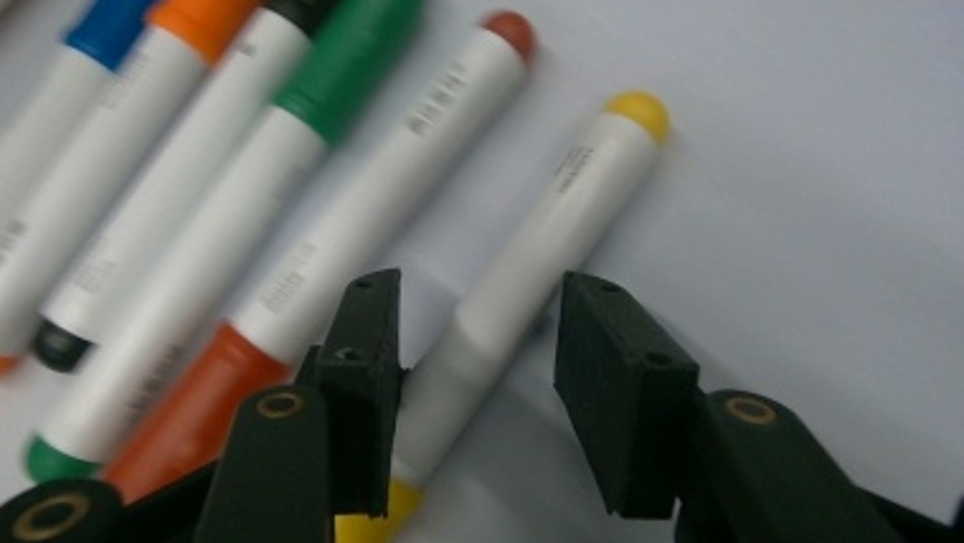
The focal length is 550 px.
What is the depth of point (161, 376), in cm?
11.3
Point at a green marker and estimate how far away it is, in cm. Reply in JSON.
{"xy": [125, 374], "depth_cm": 11.1}
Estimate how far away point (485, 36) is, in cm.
11.8
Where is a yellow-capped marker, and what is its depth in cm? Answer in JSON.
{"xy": [599, 176], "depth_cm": 11.3}
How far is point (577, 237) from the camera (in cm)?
11.3
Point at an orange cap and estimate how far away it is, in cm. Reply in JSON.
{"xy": [206, 3], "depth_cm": 12.8}
